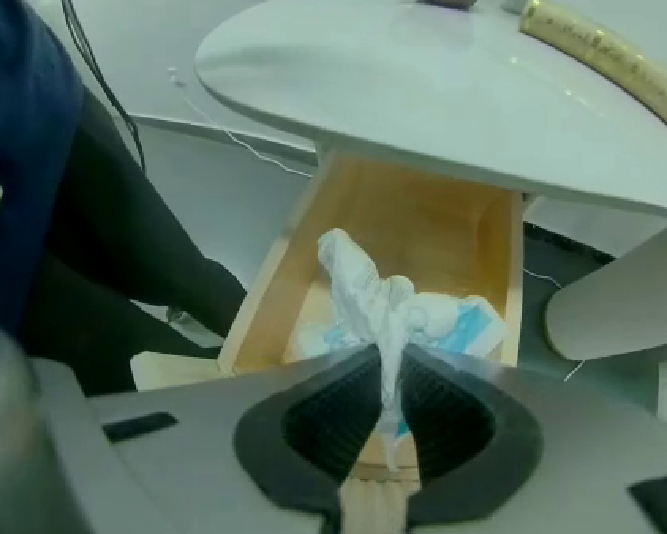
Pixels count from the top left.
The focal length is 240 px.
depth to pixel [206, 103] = 41.0 inches
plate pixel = no plate visible
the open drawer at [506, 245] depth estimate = 7.7 inches
